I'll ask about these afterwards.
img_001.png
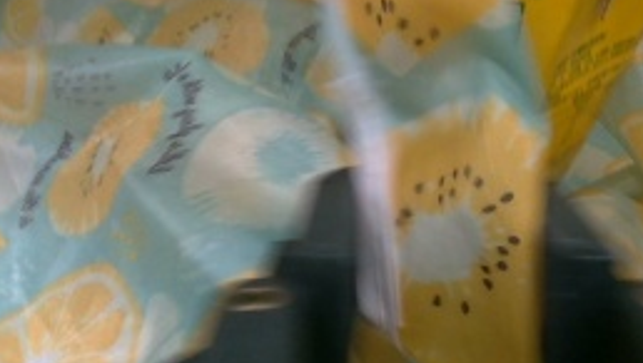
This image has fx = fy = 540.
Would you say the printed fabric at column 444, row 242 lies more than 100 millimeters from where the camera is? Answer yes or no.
No
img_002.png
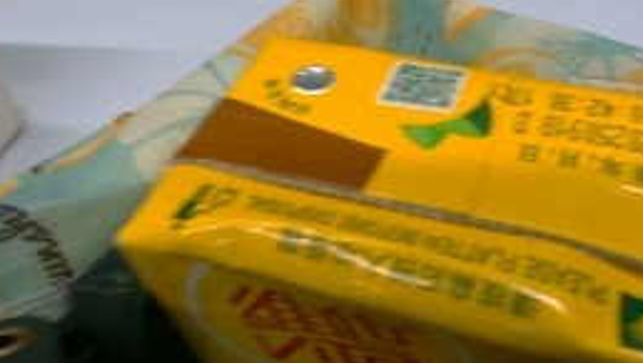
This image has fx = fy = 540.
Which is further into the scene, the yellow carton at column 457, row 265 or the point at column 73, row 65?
The point at column 73, row 65
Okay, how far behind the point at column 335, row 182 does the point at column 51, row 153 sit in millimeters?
177 millimeters
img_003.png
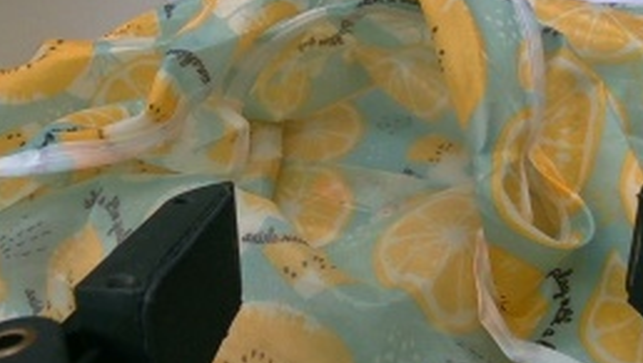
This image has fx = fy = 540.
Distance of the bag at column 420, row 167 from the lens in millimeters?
223 millimeters
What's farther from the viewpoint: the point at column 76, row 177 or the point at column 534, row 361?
The point at column 76, row 177
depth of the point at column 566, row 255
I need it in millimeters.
130 millimeters
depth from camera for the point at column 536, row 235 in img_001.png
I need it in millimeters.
74 millimeters
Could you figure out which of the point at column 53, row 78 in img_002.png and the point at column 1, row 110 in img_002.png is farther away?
The point at column 53, row 78 in img_002.png
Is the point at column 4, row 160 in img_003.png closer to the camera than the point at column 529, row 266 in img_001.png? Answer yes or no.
No
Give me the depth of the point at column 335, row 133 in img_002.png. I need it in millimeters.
65 millimeters
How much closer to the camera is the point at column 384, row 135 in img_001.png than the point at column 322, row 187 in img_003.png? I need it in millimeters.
137 millimeters
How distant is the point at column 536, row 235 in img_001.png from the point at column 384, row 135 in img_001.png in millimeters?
29 millimeters
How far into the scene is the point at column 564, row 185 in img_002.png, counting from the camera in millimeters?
58 millimeters
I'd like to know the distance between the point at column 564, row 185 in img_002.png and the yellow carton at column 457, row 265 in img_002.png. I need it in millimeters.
16 millimeters
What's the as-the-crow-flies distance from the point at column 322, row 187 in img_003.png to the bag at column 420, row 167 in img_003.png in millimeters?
41 millimeters
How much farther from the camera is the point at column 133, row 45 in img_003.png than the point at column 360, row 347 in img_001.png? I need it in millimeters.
137 millimeters
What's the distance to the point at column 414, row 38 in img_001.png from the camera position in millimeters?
87 millimeters
